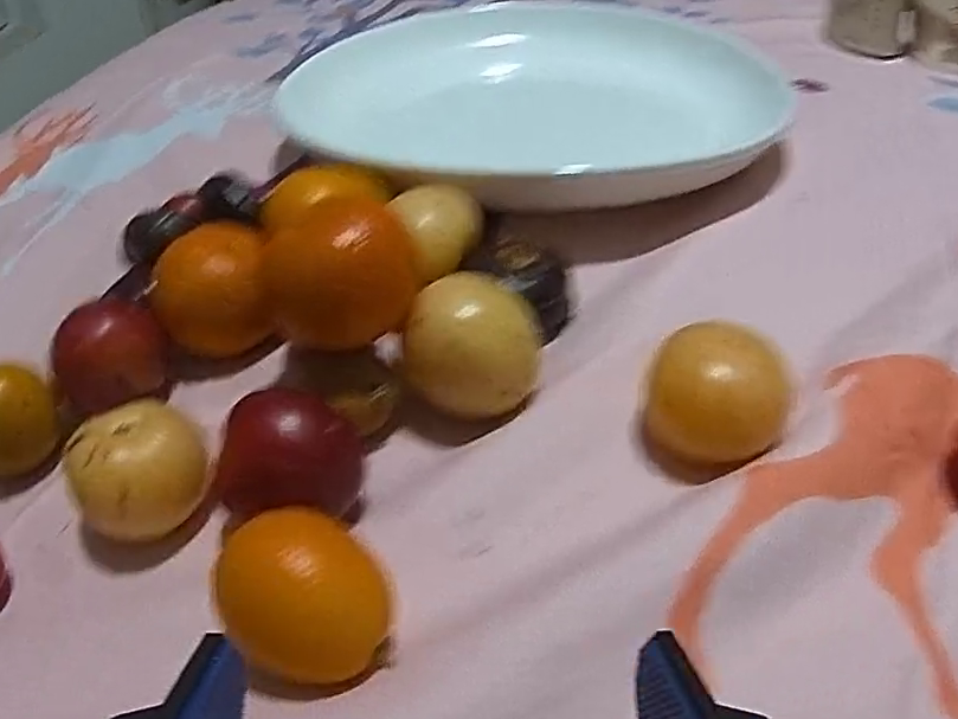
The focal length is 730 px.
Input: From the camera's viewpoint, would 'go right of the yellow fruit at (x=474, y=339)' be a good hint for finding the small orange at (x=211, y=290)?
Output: No
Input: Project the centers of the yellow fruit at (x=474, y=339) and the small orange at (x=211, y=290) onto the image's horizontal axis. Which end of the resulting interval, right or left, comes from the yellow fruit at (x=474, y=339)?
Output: Right
